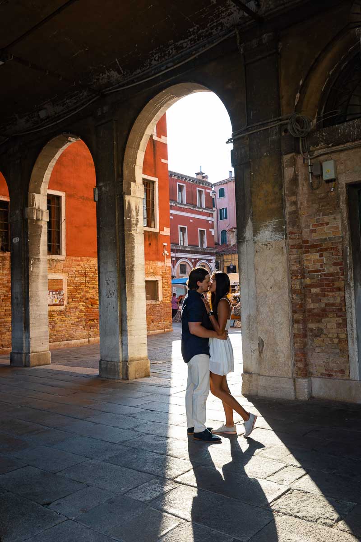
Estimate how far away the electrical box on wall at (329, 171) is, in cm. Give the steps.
Endpoints: (329, 160), (329, 181)
True size ~ 27.3 cm
Size in pixels = 181 - 160 = 21 px
Focal length ~ 450 px
Distance = focal length * true size / size in pixels = 450 * 27.3 / 21 = 585.0 cm
